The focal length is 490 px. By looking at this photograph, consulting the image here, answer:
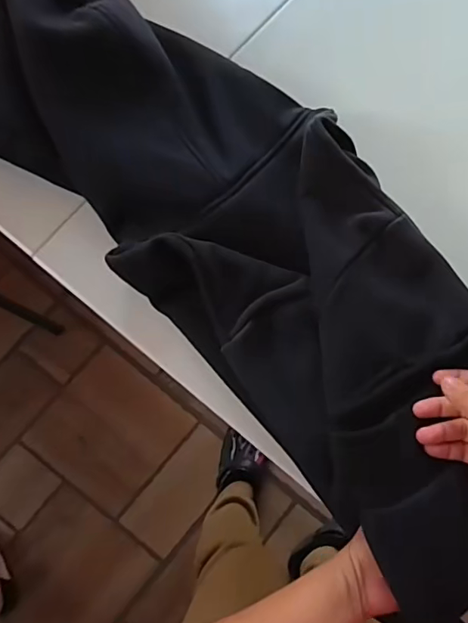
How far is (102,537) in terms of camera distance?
1184mm

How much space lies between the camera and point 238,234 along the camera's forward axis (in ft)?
1.61

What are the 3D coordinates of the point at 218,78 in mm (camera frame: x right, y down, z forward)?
(-6, -236, 526)

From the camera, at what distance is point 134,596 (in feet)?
3.83

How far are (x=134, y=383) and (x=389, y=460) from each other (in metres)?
0.91

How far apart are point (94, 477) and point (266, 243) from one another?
92.3 cm

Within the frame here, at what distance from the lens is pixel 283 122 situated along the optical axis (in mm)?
504

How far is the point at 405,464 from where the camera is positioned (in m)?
0.36

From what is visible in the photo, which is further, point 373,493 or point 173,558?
point 173,558

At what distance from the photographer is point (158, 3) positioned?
0.58 meters

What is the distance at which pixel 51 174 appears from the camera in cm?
52.0

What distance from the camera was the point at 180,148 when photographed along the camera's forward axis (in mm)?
509

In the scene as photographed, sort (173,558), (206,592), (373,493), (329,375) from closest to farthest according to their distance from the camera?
1. (373,493)
2. (329,375)
3. (206,592)
4. (173,558)

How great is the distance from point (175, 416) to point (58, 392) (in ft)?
0.92

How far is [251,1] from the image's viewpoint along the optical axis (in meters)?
0.58

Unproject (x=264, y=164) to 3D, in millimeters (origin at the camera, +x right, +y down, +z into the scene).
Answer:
(38, -142, 488)

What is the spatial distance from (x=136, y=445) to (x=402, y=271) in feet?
3.04

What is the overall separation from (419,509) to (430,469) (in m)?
0.03

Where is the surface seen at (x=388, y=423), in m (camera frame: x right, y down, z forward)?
(0.128, 0.091, 0.374)

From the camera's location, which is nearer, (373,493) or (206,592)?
(373,493)

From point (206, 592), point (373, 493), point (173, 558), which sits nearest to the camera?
point (373, 493)

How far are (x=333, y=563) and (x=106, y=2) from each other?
55.4 cm
